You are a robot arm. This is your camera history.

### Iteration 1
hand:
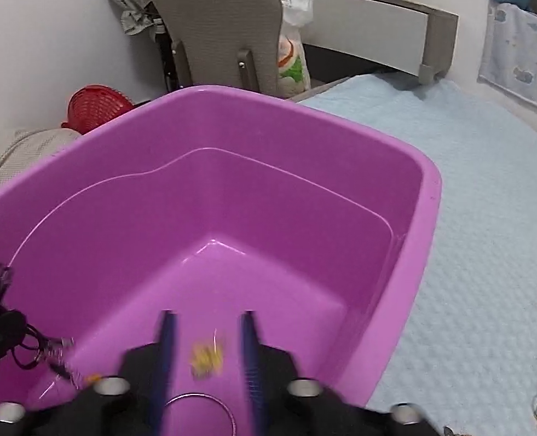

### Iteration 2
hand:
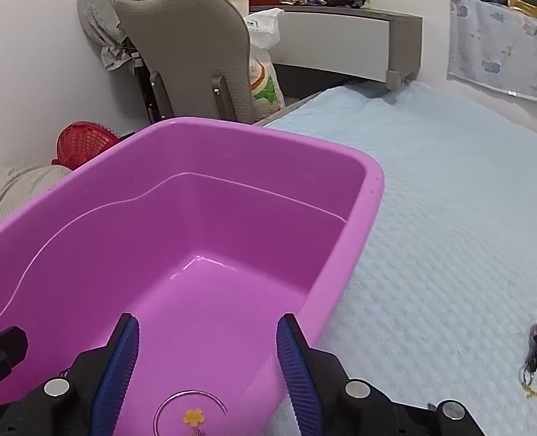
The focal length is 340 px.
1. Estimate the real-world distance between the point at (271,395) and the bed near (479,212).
The distance is about 0.559 metres.
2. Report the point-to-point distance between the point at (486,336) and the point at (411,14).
approx 1.168 metres
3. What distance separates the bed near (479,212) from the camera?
0.524 metres from the camera.
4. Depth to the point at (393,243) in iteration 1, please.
0.256 metres or so.
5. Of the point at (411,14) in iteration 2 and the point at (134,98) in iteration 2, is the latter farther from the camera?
yes
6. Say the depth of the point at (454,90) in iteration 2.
About 1.088 metres.
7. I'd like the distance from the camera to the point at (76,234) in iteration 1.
The depth is 0.252 metres.
